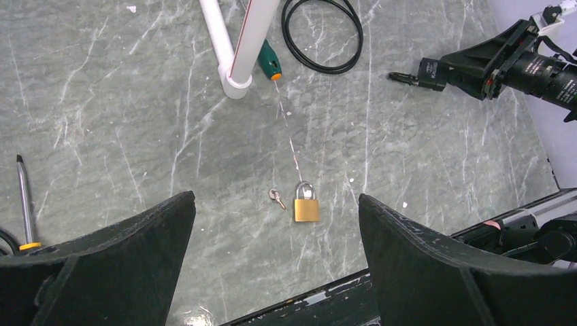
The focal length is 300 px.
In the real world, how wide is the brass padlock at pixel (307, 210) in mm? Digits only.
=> 35
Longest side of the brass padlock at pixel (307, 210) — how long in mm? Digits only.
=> 60
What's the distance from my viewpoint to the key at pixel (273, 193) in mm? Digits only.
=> 412
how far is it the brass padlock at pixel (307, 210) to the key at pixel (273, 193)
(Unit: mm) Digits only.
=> 53
